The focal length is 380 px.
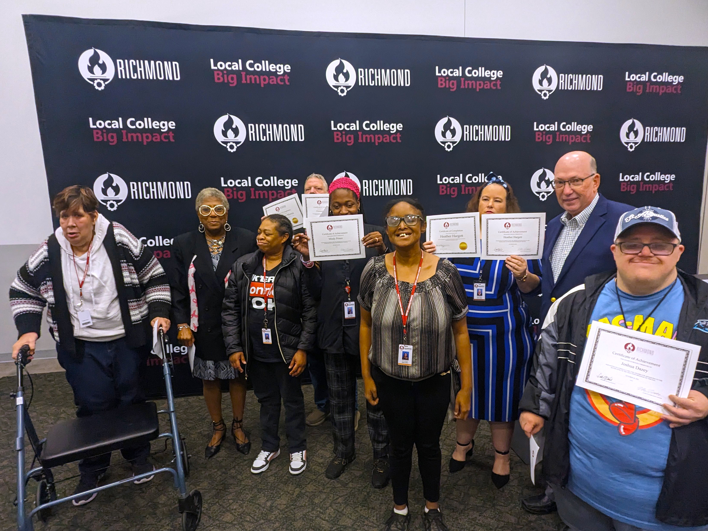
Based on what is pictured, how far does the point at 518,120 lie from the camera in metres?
4.27

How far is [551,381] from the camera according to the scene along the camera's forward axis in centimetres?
148

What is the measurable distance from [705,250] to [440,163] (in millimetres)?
4066

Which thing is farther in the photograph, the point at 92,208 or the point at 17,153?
the point at 17,153

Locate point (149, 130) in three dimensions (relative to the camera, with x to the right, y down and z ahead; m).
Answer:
(-1.96, -1.29, 3.85)

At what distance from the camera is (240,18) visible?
4.21 meters

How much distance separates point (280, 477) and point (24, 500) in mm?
1395

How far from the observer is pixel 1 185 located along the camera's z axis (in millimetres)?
4563

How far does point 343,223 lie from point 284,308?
26.7 inches

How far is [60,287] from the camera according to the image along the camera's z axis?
235cm

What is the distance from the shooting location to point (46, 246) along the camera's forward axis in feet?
7.88

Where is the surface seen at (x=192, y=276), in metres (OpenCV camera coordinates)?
(-1.18, 0.09, 2.89)

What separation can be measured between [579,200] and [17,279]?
3328 millimetres

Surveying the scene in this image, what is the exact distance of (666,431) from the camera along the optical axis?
1.21 meters

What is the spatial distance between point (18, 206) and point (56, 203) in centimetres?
317

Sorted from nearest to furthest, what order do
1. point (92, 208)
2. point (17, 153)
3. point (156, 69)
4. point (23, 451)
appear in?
point (23, 451) → point (92, 208) → point (156, 69) → point (17, 153)

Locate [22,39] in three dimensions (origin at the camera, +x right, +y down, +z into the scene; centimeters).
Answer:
(-354, -242, 438)

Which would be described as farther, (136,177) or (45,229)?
(45,229)

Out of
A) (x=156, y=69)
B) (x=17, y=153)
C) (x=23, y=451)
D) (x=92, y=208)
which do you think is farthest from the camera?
(x=17, y=153)

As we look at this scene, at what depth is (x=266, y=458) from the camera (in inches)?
111

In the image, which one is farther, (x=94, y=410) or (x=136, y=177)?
(x=136, y=177)

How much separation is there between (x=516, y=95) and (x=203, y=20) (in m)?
3.44

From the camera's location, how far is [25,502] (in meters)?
2.09
